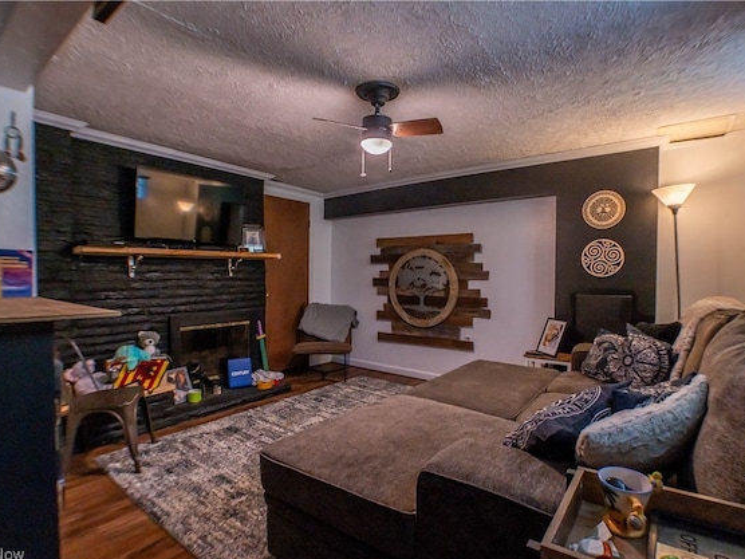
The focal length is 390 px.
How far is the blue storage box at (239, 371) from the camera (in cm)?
399.1
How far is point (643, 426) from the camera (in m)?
1.120
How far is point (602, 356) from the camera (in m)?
2.621
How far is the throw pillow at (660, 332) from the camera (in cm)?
269.9
